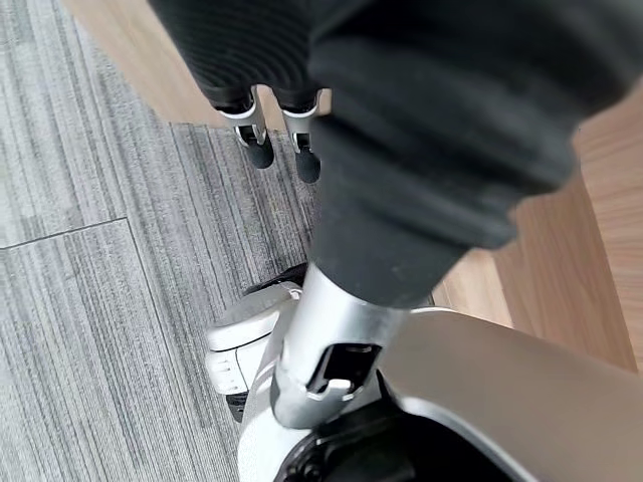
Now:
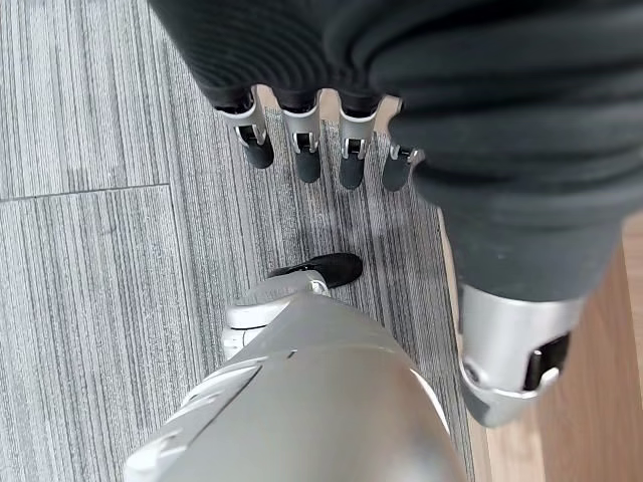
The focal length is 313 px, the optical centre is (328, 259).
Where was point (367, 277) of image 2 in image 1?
hidden
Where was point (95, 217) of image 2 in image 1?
[57, 262]
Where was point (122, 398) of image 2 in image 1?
[113, 440]
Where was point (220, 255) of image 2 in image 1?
[191, 281]
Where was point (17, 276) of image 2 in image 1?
out of view
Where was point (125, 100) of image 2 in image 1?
[69, 139]
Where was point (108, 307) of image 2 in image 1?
[84, 352]
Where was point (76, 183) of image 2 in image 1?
[32, 231]
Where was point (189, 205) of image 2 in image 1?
[151, 235]
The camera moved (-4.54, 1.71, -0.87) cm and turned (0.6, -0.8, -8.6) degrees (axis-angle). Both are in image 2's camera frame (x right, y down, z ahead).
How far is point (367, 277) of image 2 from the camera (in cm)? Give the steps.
Same point in image 1: hidden, so can't triangulate
Depth by eye ≈ 62.3 cm
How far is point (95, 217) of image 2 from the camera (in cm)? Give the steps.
Same point in image 1: (57, 262)
Lens distortion: small
Without the rotation = (57, 262) rotated by (-0.6, 0.8, 8.6) degrees = (67, 225)
Parallax in x = 67 - 95 = -28 px
Pixels from centre = 67 - 328 = -261 px
Depth = (focal length · move right - pixels from centre · move ahead) / parallax = (313 · (-4.54) - (-261) · (-0.87)) / (-28) = (-1421.02 - 227.07) / (-28) = -1648.09 / (-28) = 58.9 cm
